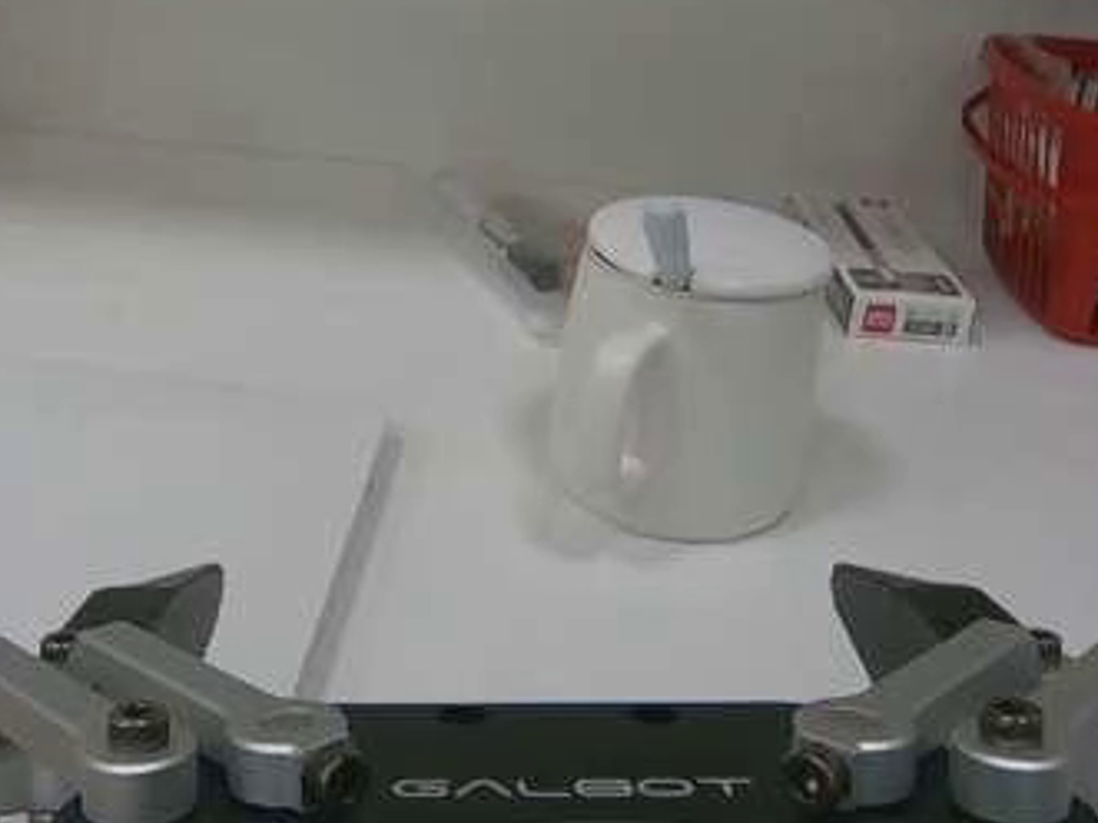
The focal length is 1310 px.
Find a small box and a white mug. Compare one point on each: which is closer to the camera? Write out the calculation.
Small box: at (897, 290), depth ≈ 61.3 cm
White mug: at (691, 340), depth ≈ 41.9 cm
Compare the depths: 41.9 < 61.3
Closer: white mug
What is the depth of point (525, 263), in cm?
63.7
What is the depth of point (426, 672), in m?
0.38
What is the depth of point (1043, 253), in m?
0.63
